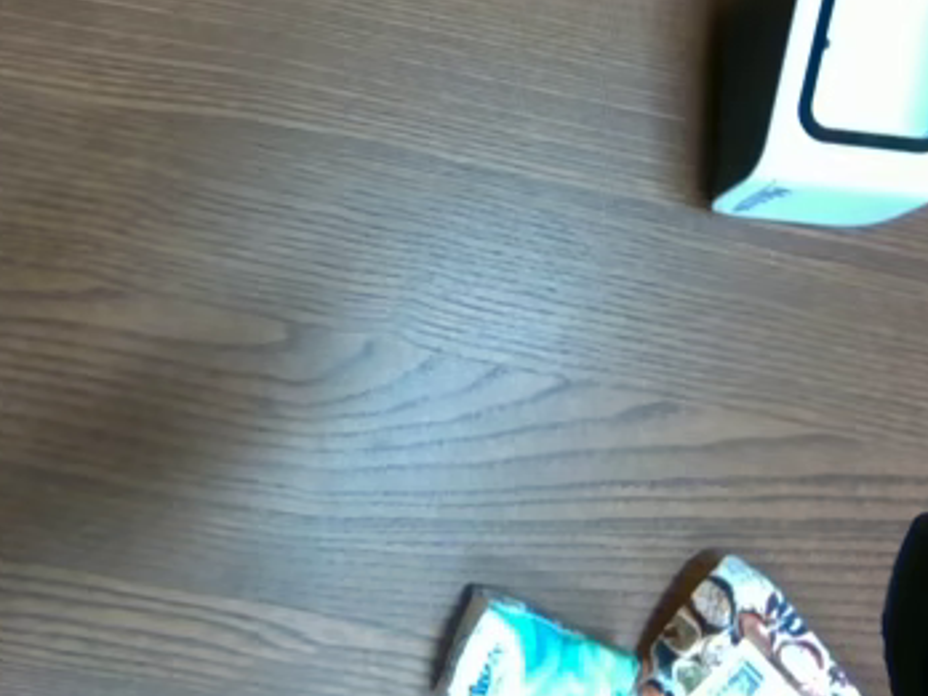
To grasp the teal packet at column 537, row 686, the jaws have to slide right.
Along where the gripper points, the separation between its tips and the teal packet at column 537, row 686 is 7 in.
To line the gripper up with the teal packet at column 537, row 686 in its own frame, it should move 3 in to the right and 10 in down.
